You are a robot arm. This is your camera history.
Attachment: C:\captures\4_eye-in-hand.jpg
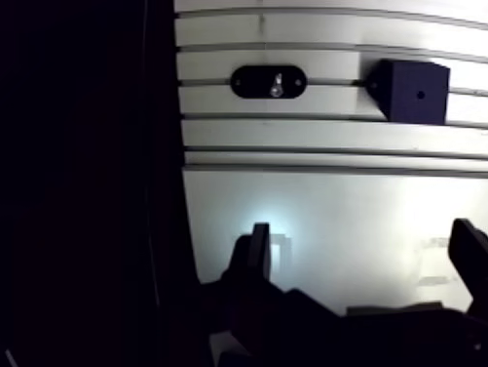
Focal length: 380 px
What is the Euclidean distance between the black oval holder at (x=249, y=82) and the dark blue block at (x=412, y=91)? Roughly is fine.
Approximately 8 in.
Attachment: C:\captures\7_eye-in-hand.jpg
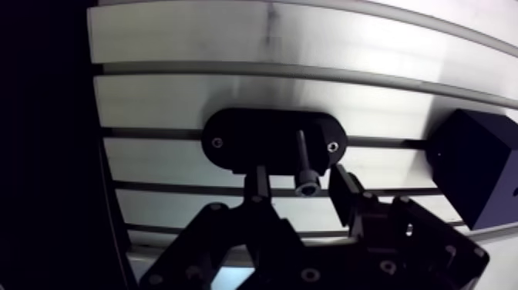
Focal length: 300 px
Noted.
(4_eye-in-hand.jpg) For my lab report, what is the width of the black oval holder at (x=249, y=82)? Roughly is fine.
It measures about 2 in.
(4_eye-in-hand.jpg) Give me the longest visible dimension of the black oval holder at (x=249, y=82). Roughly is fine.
I'd say 4 in.
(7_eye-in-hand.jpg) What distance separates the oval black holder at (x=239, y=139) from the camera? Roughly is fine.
That's 8 in.
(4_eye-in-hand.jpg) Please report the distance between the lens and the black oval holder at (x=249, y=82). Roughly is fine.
It's 19 in away.
